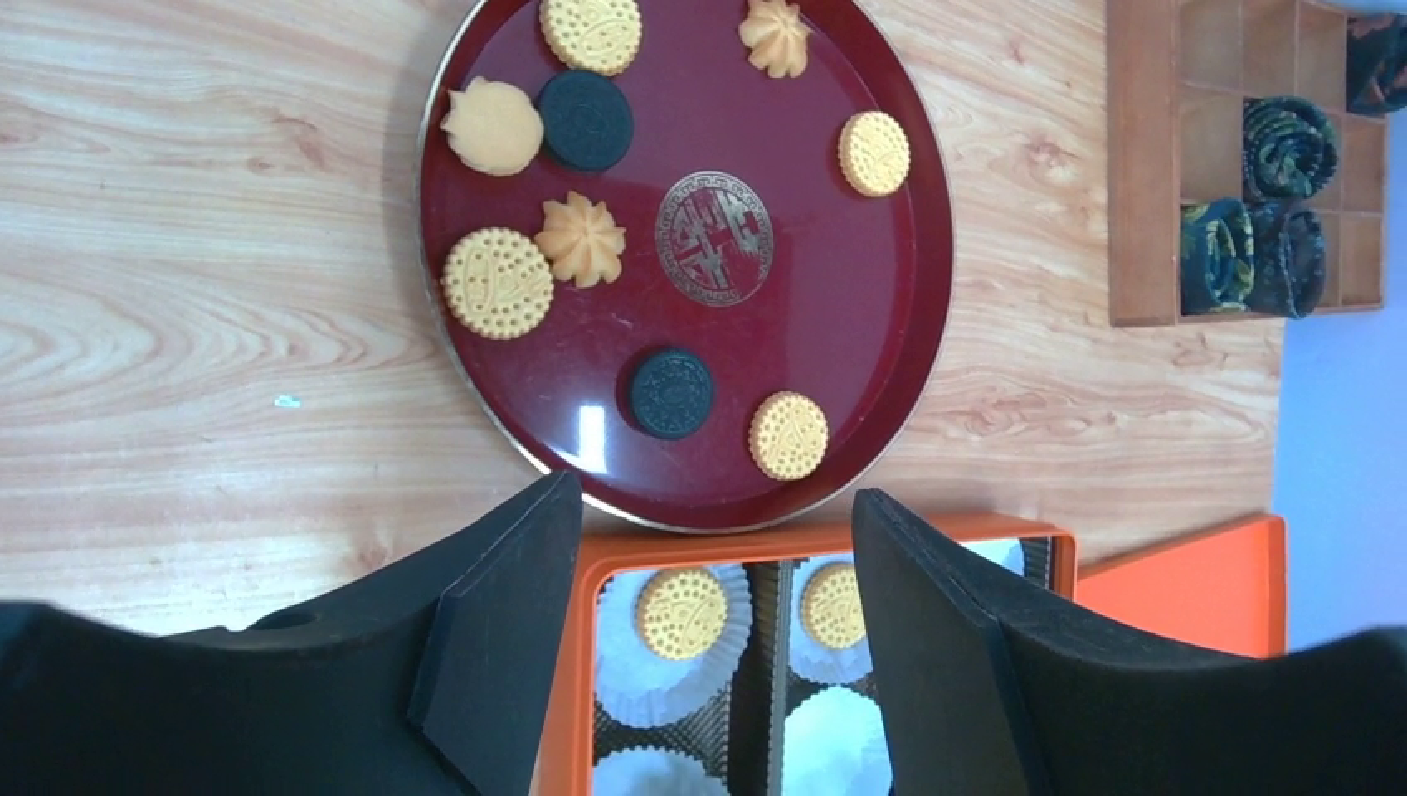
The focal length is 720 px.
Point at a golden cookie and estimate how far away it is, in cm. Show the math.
Pixel: (495, 281)
Edge pixels: (472, 235), (522, 334)
Apparent span = √((522 − 472)² + (334 − 235)²) = 111 px
Real span ≈ 4.7 cm
Distance from the camera = focal length × real span / apparent span = 720 × 4.7 / 111 = 30.5 cm
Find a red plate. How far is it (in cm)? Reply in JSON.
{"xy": [818, 324], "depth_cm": 41.2}
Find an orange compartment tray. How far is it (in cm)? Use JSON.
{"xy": [613, 554], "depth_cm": 31.5}
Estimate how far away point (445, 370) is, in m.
0.32
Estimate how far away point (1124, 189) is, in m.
0.53
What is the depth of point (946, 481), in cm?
47.2
